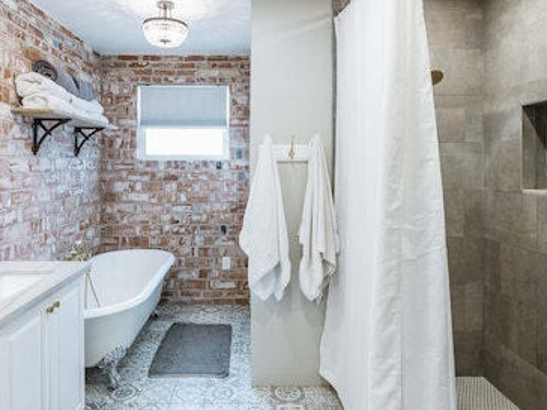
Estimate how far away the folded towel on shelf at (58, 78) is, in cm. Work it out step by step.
Edge pixels: (33, 62), (79, 89)
Actual size ~ 35.8 cm
Apparent size = sqrt((79 - 33)**2 + (89 - 62)**2) = 53 px
Focal length ~ 420 px
Distance = focal length * actual size / apparent size = 420 * 35.8 / 53 = 283.7 cm
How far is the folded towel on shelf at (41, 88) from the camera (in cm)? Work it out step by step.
Edge pixels: (16, 94), (73, 94)
Actual size ~ 35.2 cm
Apparent size = 73 - 16 = 57 px
Distance = focal length * actual size / apparent size = 420 * 35.2 / 57 = 259.4 cm
